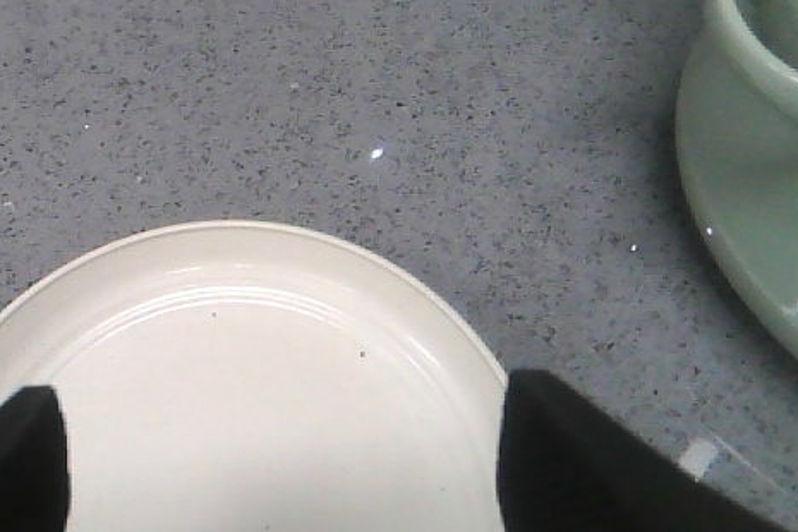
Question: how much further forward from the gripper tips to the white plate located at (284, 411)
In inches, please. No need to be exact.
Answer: 6 inches.

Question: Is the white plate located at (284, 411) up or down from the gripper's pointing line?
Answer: Down.

